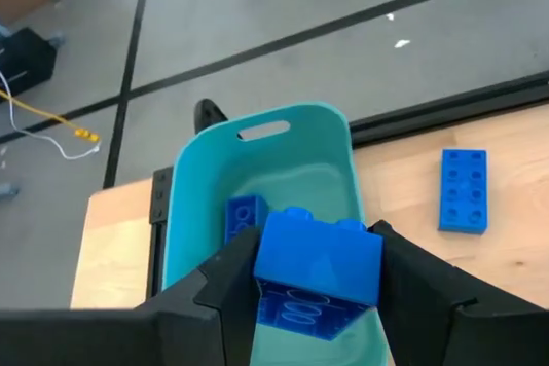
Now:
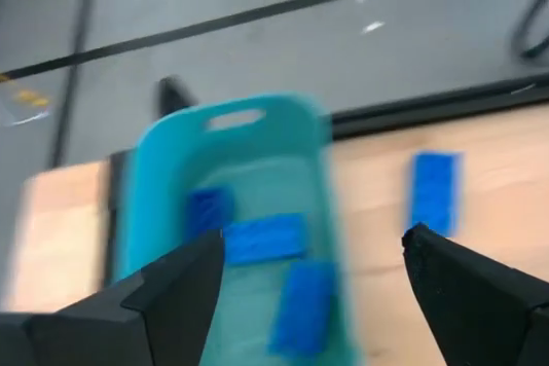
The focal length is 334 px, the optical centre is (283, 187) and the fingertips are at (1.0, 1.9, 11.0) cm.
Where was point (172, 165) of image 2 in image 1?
[208, 176]
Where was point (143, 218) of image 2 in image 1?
[184, 225]
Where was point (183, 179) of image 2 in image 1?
[219, 189]
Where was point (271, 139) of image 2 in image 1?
[302, 146]
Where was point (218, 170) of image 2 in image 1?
[252, 179]
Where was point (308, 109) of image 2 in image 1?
[338, 115]
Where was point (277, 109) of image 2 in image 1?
[306, 117]
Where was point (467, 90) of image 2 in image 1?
[495, 86]
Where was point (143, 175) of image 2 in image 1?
[182, 185]
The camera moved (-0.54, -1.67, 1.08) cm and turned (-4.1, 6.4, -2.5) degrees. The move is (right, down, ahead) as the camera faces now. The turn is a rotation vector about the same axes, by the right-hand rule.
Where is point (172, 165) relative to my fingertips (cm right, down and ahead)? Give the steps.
Same point in image 1: (208, 176)
Lens distortion: small
Without the rotation = (208, 176) rotated by (4.1, -6.4, 2.5) degrees = (168, 147)
Parallax in y = 147 − 165 = -18 px
Pixels from centre = 147 − 187 = -40 px
Depth = (focal length × move down − pixels from centre × move ahead) ÷ parallax = (334 × (-1.67) − (-40) × 1.08) ÷ (-18) = (-557.78 − (-43.2)) ÷ (-18) = -514.58 ÷ (-18) = 28.6 cm
Right of the camera = (x − centre x) × depth ÷ focal length = (172 − 283) × 28.6 ÷ 334 = -9.5 cm
Down from the camera = (y − centre y) × depth ÷ focal length = (165 − 187) × 28.6 ÷ 334 = -1.9 cm
From the fingertips = (right, down, depth) − fingertips = (-9.5, -1.9, 28.6) − (1.0, 1.9, 11.0) = (-10.5, -3.8, 17.6) cm
Between the fingers? no
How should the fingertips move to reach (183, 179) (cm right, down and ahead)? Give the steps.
Same point in image 1: (219, 189)
Lens distortion: small
Without the rotation = (219, 189) rotated by (4.1, -6.4, 2.5) degrees = (180, 161)
Parallax in y = 161 − 179 = -18 px
Pixels from centre = 161 − 187 = -26 px
Depth = (focal length × move down − pixels from centre × move ahead) ÷ parallax = (334 × (-1.67) − (-26) × 1.08) ÷ (-18) = (-557.78 − (-28.08)) ÷ (-18) = -529.7 ÷ (-18) = 29.4 cm
Right of the camera = (x − centre x) × depth ÷ focal length = (183 − 283) × 29.4 ÷ 334 = -8.8 cm
Down from the camera = (y − centre y) × depth ÷ focal length = (179 − 187) × 29.4 ÷ 334 = -0.7 cm
From the fingertips = (right, down, depth) − fingertips = (-8.8, -0.7, 29.4) − (1.0, 1.9, 11.0) = (-9.8, -2.6, 18.4) cm
Between the fingers? no
